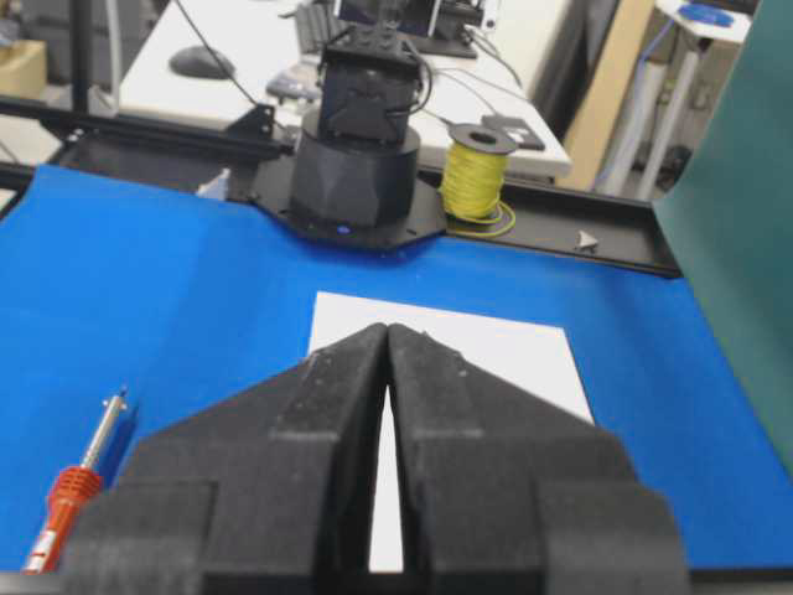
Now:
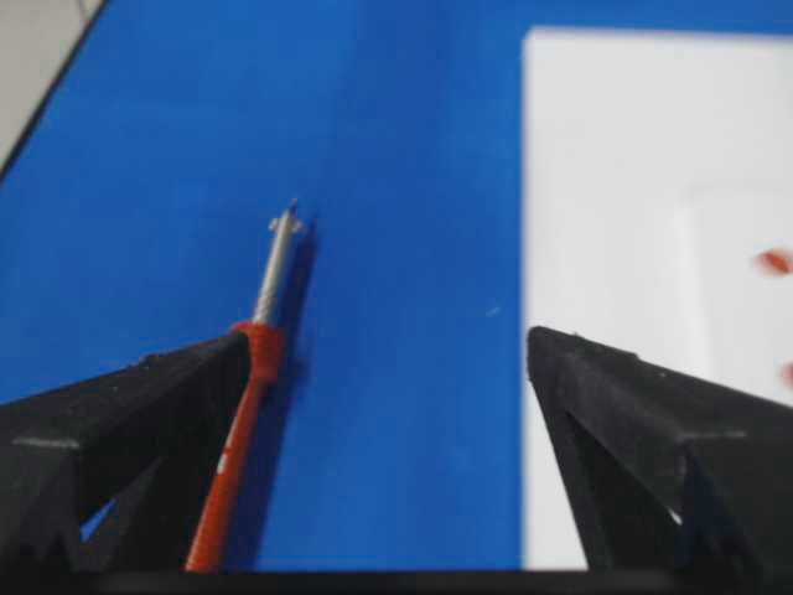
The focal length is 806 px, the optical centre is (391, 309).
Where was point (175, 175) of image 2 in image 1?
[28, 361]
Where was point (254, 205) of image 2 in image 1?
[91, 389]
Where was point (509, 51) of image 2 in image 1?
[302, 307]
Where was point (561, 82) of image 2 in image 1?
[336, 332]
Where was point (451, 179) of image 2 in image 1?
[248, 387]
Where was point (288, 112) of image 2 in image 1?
[127, 327]
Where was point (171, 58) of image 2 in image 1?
[36, 278]
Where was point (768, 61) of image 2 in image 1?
[479, 336]
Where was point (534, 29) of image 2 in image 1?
[322, 295]
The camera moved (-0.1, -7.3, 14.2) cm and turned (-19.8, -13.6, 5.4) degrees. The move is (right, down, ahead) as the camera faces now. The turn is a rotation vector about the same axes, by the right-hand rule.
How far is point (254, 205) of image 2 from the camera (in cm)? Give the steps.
Same point in image 1: (91, 389)
Lens distortion: small
Without the rotation = (91, 389) rotated by (19.8, 13.6, -5.4) degrees = (288, 127)
Shift in y = 127 - 205 = -78 px
Pixels from centre = 127 - 309 = -182 px
Depth = (focal length × move down - pixels from centre × move ahead) / shift = (806 × (-7.3) - (-182) × 14.2) / (-78) = (-5883.8 - (-2584.4)) / (-78) = -3299.4 / (-78) = 42.3 cm
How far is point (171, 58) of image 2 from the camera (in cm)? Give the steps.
Same point in image 1: (36, 278)
Lens distortion: small
Without the rotation = (36, 278) rotated by (19.8, 13.6, -5.4) degrees = (218, 22)
Shift in x = 218 - 171 = 47 px
Pixels from centre = 218 - 391 = -173 px
Depth = (focal length × move right - pixels from centre × move ahead) / shift = (806 × (-0.1) - (-173) × 14.2) / 47 = (-80.6 - (-2456.6)) / 47 = 2376 / 47 = 50.6 cm
